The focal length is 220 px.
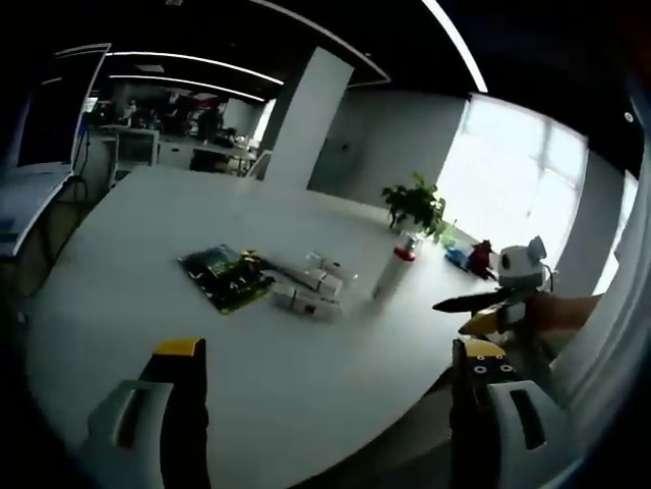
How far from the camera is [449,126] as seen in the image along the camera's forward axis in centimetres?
220.5

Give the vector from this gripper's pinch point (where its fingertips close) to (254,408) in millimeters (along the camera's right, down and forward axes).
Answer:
(-76, 120, 41)

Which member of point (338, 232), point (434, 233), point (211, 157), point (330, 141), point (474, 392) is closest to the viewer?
point (474, 392)

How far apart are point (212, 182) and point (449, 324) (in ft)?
3.25

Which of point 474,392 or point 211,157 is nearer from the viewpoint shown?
point 474,392

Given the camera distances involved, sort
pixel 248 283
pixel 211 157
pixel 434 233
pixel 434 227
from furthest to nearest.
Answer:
pixel 211 157
pixel 434 233
pixel 434 227
pixel 248 283

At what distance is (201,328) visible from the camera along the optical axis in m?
0.23

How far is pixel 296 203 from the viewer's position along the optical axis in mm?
957

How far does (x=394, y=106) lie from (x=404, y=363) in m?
3.54

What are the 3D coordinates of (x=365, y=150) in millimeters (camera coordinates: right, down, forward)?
(572, -1497, 3190)

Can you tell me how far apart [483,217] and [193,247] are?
8.600 ft

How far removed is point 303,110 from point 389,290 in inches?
115.08

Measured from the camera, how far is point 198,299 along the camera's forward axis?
269mm

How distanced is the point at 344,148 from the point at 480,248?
3041 mm

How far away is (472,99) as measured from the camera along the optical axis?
6.271 ft

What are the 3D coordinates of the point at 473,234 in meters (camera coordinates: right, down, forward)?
(1.666, -0.106, 2.098)

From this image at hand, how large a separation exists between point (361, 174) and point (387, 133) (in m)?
0.78

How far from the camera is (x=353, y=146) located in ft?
11.09

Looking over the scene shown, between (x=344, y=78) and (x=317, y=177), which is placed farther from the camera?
(x=317, y=177)

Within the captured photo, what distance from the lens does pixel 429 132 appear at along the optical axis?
2.42 metres

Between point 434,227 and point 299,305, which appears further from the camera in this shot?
point 434,227

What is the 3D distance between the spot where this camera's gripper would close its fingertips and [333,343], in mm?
199

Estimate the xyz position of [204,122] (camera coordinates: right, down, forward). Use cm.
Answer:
(-235.2, -227.6, 307.6)

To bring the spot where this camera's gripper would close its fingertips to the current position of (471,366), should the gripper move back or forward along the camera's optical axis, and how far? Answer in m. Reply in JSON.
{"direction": "back", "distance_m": 0.055}

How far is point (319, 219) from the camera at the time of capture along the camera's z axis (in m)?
0.84

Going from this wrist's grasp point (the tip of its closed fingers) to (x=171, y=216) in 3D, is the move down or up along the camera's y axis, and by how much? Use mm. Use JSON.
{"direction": "up", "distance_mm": 120}

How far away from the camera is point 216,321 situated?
0.25 m
